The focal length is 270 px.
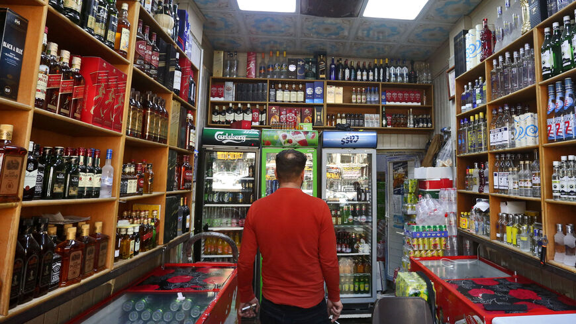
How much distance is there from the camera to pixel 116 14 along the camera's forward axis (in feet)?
5.47

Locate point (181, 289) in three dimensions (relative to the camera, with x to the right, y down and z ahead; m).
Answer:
(-0.82, 0.98, 2.06)

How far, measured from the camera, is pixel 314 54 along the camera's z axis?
4.90m

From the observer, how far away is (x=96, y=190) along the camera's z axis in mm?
1549

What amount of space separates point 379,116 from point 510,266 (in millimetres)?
2927

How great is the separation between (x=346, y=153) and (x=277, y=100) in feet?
5.21

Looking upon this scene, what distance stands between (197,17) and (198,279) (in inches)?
134

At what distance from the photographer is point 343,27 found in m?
4.02

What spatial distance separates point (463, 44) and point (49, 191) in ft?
13.2

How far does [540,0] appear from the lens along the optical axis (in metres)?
2.06

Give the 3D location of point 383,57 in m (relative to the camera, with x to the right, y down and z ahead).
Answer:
(1.79, -1.96, 5.04)

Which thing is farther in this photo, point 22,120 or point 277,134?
point 277,134

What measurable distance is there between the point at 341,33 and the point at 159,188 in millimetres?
3514

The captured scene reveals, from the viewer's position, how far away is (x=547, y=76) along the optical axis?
1946mm

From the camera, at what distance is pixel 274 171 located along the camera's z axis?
158 inches

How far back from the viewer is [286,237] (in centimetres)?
167

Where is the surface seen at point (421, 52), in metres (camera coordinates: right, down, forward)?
(2.35, -1.94, 4.71)

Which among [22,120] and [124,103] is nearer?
[22,120]

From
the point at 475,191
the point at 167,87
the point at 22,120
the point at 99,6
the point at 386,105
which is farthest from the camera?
the point at 386,105

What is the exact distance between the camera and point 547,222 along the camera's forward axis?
6.31 ft

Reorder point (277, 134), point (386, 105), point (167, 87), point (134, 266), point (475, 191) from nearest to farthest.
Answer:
point (134, 266), point (167, 87), point (475, 191), point (277, 134), point (386, 105)

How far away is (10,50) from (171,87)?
134 cm
